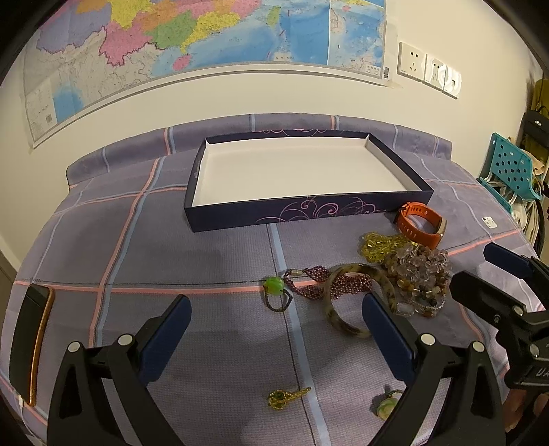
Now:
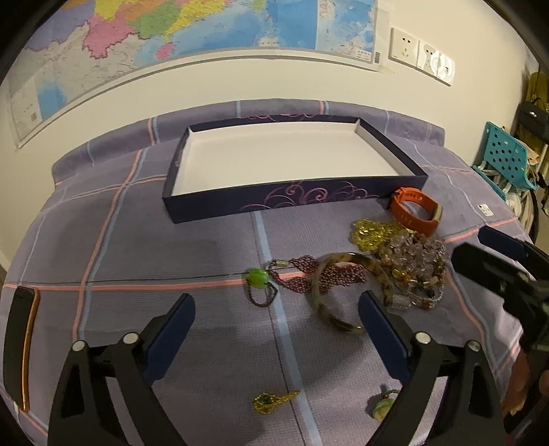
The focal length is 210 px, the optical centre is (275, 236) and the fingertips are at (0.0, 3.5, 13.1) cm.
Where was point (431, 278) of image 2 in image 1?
[433, 288]
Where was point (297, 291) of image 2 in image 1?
[310, 298]
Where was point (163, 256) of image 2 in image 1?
[183, 262]
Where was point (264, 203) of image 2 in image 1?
[279, 216]
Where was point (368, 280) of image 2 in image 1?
[374, 289]
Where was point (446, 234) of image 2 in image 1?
[449, 247]
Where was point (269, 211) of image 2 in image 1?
[284, 224]
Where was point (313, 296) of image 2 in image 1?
[324, 303]
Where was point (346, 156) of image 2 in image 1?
[356, 172]
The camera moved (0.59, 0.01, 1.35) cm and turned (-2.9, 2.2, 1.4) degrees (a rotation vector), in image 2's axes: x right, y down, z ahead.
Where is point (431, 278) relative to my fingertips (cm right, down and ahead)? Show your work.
In image 1: (433, 288)
Lens distortion: too large to triangulate
Depth ≈ 13.9 cm
Right of the camera ≈ 13.1 cm
Down from the camera ≈ 3.5 cm
From the fingertips = (right, down, depth) - fingertips = (13.1, 3.5, 13.9) - (0.0, 3.5, 13.1) = (13.1, 0.0, 0.8) cm
Between the fingers? no
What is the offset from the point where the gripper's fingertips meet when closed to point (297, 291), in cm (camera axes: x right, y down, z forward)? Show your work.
In image 1: (310, 298)
Lens distortion: small
With the camera's turn undone = (310, 298) rotated by (2.9, -2.2, -1.4) degrees = (303, 286)
Disparity in x = 303 - 297 = 6 px, too small to triangulate
Depth ≈ 14.4 cm
Right of the camera = (x - centre x) * depth / focal length = (297 - 275) * 14.4 / 210 = 1.5 cm
Down from the camera = (y - centre y) * depth / focal length = (291 - 236) * 14.4 / 210 = 3.8 cm
From the fingertips = (right, down, depth) - fingertips = (1.5, 3.8, 14.4) - (0.0, 3.5, 13.1) = (1.5, 0.3, 1.3) cm
Between the fingers? maybe
